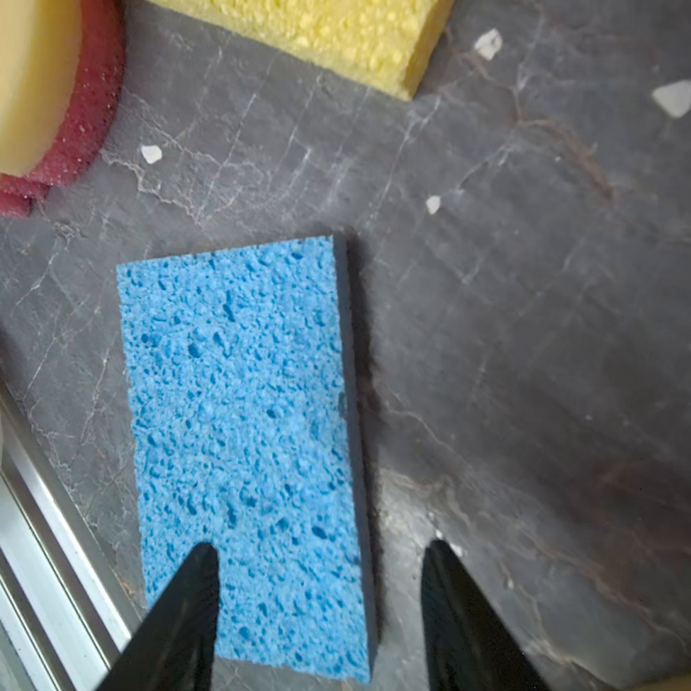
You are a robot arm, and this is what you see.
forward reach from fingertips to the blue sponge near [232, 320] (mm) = 68
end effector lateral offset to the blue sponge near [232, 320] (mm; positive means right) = -25
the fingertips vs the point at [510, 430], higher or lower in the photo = lower
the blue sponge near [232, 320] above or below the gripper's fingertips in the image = above
